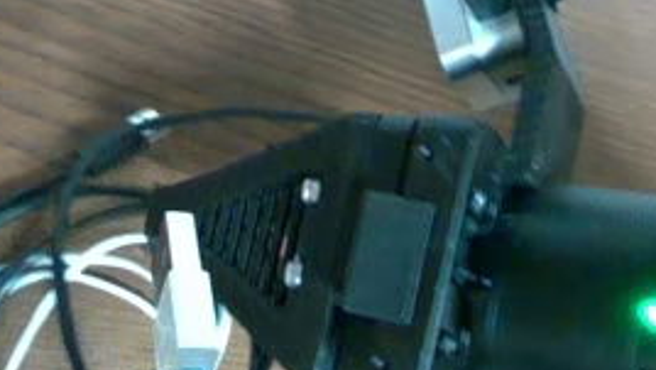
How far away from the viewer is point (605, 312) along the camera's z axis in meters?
0.168

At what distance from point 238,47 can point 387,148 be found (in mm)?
195

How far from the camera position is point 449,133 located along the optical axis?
17.5 centimetres

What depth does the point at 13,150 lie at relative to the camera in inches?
11.61

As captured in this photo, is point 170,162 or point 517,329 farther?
point 170,162

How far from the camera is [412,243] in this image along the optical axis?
0.172 metres

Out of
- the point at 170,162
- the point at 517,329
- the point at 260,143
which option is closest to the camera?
the point at 517,329

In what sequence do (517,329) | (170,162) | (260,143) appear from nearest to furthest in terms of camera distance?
(517,329) → (170,162) → (260,143)

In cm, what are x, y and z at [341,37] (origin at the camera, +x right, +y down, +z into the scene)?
(0.5, -7.0, 39.2)

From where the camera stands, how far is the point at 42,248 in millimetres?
290

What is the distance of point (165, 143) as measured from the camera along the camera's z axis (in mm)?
331

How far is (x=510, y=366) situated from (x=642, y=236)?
3.8 centimetres

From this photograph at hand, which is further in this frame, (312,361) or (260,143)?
(260,143)

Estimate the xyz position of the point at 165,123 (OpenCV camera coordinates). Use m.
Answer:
(-0.069, -0.026, 0.330)

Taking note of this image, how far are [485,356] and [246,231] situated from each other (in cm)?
6.5

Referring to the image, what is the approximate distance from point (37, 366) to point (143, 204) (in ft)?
0.254

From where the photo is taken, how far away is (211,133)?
0.344 m

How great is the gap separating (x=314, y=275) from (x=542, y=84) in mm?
80

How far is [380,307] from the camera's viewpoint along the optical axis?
171mm

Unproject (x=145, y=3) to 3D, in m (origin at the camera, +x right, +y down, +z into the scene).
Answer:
(-0.079, -0.078, 0.339)

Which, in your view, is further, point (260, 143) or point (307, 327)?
point (260, 143)

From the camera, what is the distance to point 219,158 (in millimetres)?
344

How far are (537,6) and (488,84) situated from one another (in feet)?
0.098
